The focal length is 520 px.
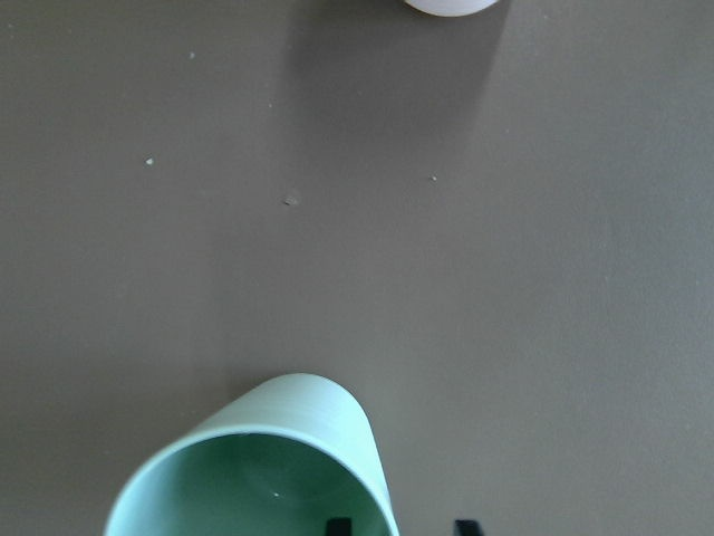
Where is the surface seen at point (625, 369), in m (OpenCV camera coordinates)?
(0.105, 0.040, 0.203)

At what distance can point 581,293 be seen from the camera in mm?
202

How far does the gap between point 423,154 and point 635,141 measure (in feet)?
0.265

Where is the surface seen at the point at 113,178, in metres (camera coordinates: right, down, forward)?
(-0.098, -0.035, 0.207)

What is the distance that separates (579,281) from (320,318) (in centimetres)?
10.3

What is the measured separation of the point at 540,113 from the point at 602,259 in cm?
6.1

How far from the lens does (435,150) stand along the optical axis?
0.201 metres

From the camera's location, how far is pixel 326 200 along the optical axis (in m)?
0.204

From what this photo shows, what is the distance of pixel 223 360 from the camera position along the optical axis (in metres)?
0.210

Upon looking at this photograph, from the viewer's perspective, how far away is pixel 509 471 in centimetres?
20.8

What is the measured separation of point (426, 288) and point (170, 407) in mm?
116

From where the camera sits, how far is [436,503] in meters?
0.210

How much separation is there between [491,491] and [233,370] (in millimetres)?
115

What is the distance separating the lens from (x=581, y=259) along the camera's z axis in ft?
0.658

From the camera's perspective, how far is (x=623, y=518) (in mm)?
207

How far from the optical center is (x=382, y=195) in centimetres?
20.3

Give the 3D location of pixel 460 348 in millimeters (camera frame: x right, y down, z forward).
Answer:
(40, 33, 205)

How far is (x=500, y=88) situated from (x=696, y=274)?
104 mm
